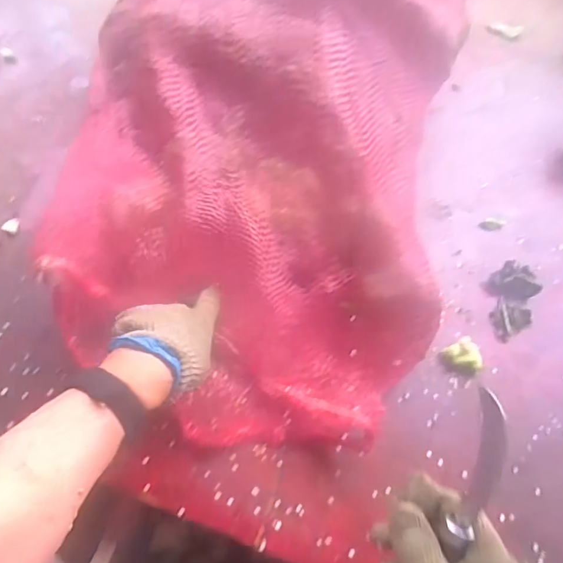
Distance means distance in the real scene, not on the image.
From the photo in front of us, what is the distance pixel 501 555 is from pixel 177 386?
0.776 ft

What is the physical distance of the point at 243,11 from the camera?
0.575m

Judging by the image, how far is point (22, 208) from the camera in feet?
1.748

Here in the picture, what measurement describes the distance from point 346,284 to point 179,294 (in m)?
0.169

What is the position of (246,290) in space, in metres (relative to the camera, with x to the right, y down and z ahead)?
(-0.038, 0.012, 0.465)

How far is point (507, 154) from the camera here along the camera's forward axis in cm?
77.1

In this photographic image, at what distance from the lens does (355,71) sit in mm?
570

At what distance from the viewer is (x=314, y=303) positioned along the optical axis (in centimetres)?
48.3

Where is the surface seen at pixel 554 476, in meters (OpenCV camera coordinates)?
(0.256, 0.191, 0.468)

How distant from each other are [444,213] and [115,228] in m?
0.433

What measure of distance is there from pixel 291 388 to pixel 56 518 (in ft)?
0.859

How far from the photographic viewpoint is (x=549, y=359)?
1.817ft

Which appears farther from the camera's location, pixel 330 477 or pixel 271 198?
pixel 271 198

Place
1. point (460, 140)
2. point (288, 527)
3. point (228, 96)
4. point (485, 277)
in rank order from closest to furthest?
1. point (288, 527)
2. point (228, 96)
3. point (485, 277)
4. point (460, 140)

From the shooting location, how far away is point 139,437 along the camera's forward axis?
40.5cm

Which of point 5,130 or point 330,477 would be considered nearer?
point 330,477

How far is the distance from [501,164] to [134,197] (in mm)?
544

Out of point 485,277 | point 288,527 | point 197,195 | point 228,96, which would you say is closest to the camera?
point 288,527

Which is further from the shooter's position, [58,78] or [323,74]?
[58,78]

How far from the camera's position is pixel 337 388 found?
44.4cm

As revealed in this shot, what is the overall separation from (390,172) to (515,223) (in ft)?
0.773

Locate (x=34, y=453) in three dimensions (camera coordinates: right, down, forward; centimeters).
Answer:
(-13.5, 9.4, 22.4)

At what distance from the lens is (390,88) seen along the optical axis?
1.957 feet
